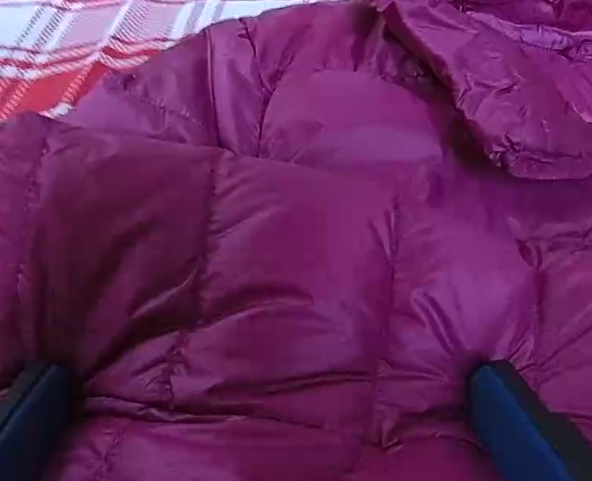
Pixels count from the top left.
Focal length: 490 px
Checking: how far is the spot at pixel (28, 176) from my camera right now (meters)? Reply in plain English. The camera is separated from the spot at pixel (28, 176) by 0.100 metres.
If I drew a straight line from the spot at pixel (583, 347) to the spot at pixel (142, 397), how long would it be (meters)? Reply in plain English. The distance from the spot at pixel (583, 347) to the spot at pixel (142, 397) is 0.101 metres.
What's the camera's distance to the spot at pixel (394, 418) (meters)? Reply in plain English. By my estimate, the spot at pixel (394, 418) is 0.099 metres from the camera.
is the spot at pixel (142, 397) more distant from the lens than the spot at pixel (515, 11)
Write 1 for yes and 0 for no. 0
Would you say the spot at pixel (98, 116) or the spot at pixel (583, 398) is farther from the camera? Reply in plain English. Of the spot at pixel (98, 116) and the spot at pixel (583, 398), the camera is farther from the spot at pixel (98, 116).
